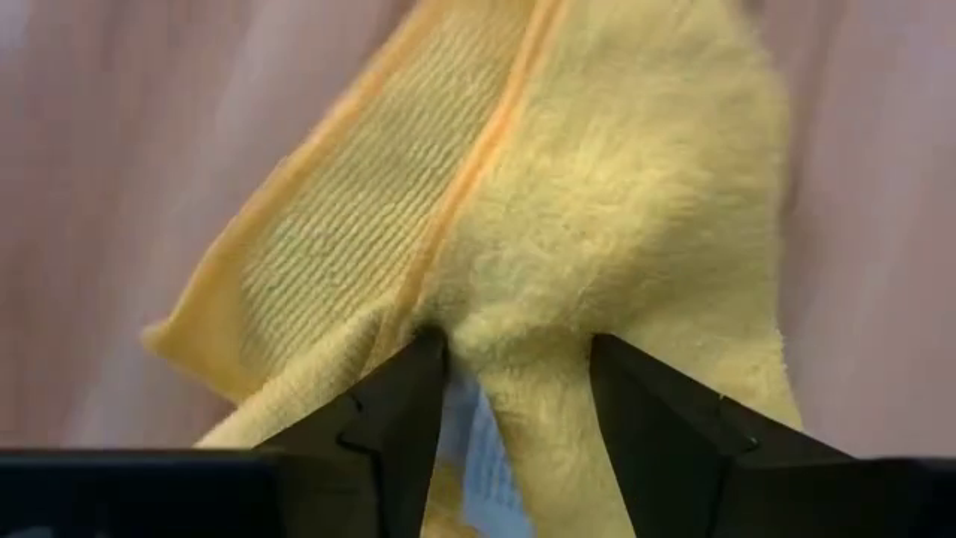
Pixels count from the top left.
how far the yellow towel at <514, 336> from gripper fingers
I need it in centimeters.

Approximately 0.7 cm.

